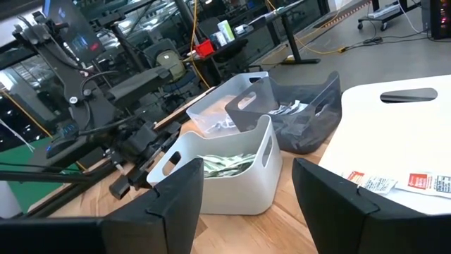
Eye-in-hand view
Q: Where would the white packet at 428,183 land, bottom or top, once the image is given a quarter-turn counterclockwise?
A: top
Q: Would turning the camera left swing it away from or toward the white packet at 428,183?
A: away from
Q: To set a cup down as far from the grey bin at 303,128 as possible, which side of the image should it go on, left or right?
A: left
